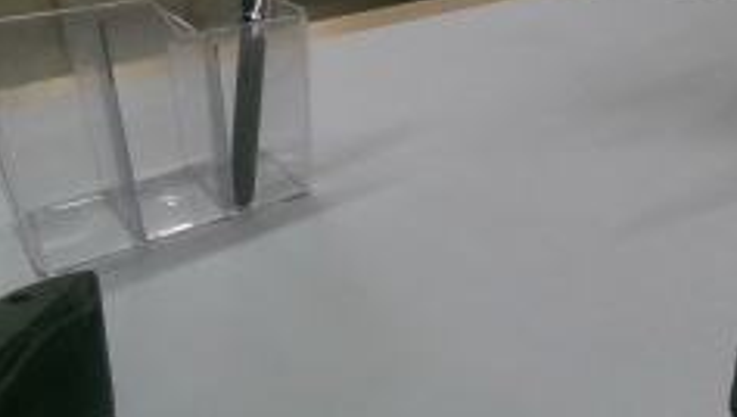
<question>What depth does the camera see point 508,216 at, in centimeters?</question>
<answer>~31.1cm</answer>
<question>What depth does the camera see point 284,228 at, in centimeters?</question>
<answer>~29.8cm</answer>
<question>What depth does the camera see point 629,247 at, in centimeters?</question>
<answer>~29.1cm</answer>
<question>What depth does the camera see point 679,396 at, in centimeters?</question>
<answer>~21.8cm</answer>
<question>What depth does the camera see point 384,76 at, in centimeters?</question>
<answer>~45.7cm</answer>
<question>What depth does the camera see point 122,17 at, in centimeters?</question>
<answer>~23.3cm</answer>
